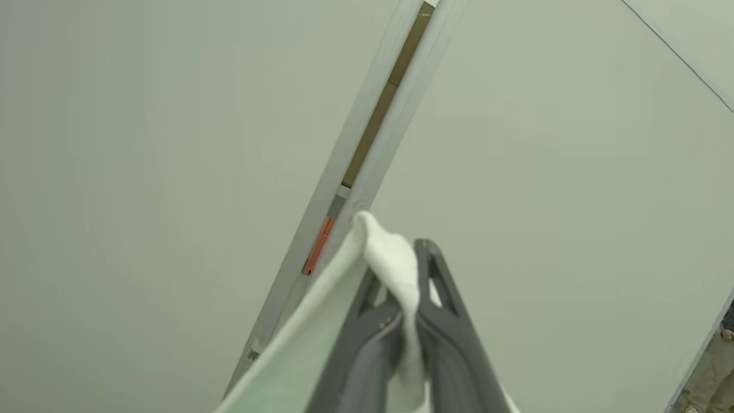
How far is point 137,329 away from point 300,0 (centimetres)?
I'd say 49.4 cm.
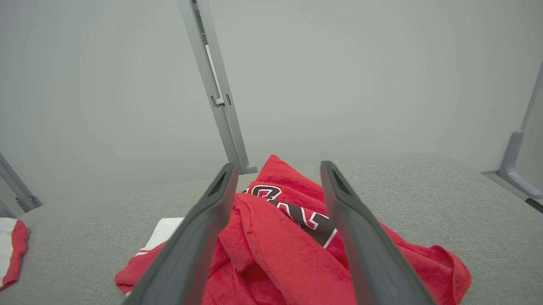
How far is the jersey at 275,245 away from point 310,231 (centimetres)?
I'd say 4.5 cm.
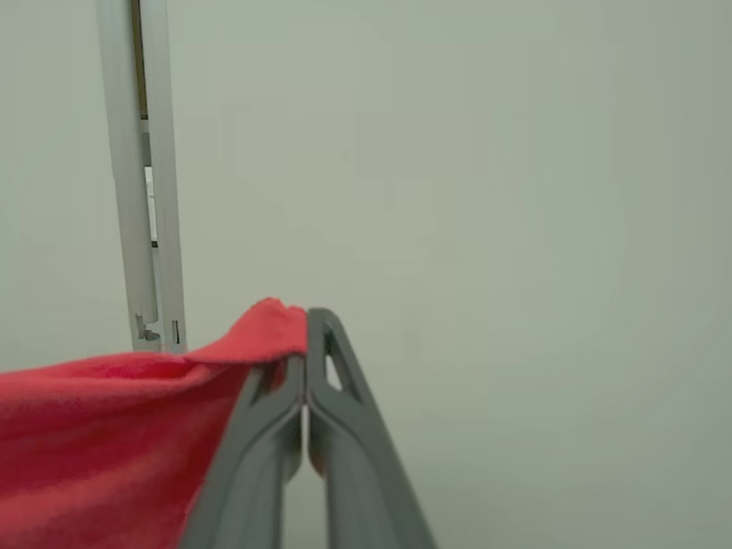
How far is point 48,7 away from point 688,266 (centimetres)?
I'd say 84.4 cm.
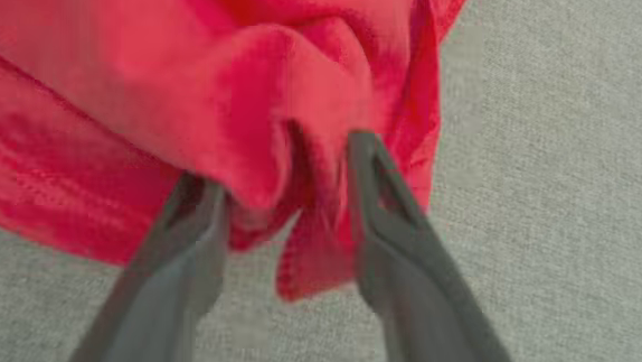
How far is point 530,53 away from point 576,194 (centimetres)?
I'd say 6.1 cm.
